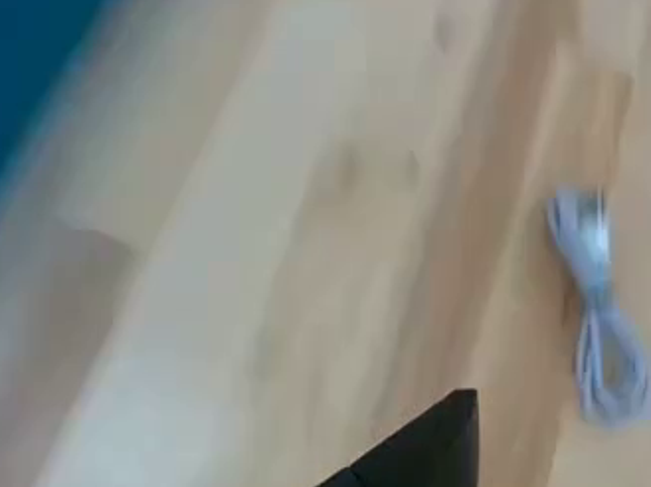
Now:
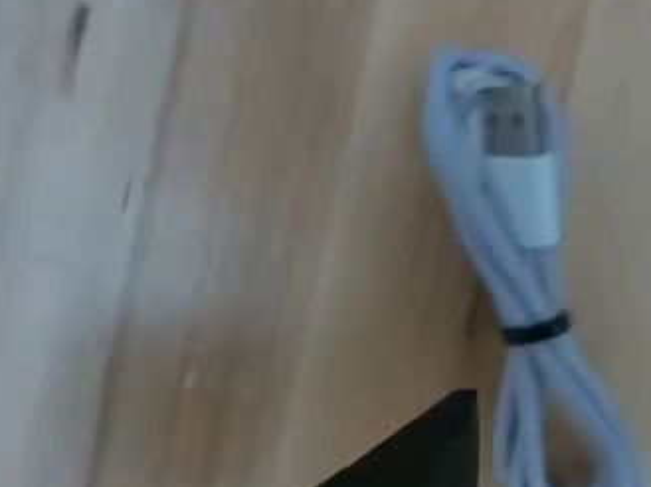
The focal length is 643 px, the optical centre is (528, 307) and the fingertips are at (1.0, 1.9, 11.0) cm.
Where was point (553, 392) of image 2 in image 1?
[607, 326]
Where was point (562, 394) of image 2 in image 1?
[613, 326]
